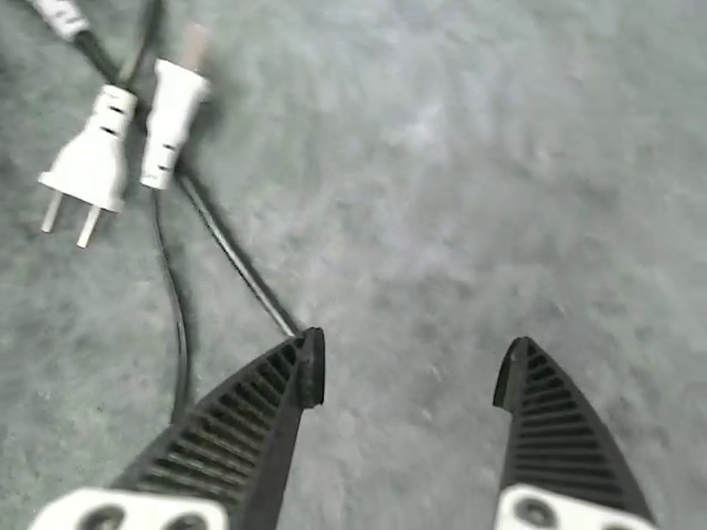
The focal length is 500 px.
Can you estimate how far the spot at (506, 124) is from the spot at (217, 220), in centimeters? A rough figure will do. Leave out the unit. 11
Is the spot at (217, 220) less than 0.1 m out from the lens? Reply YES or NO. NO
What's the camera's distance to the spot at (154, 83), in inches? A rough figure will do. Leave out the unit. 7
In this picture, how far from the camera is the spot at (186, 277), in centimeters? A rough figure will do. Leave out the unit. 17
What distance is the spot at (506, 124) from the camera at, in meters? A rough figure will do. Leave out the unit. 0.19
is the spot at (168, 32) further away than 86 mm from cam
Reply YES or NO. YES
